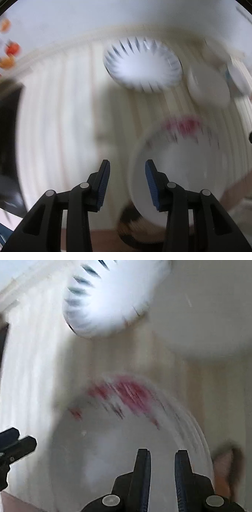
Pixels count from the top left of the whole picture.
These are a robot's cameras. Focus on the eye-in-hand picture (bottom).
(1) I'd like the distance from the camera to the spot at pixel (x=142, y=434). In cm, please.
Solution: About 23.9 centimeters from the camera.
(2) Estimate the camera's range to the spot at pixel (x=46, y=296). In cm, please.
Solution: Roughly 43.9 centimeters from the viewpoint.
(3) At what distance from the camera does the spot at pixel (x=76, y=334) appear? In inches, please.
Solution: The depth is 14.0 inches.
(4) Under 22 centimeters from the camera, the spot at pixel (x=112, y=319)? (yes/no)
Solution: no
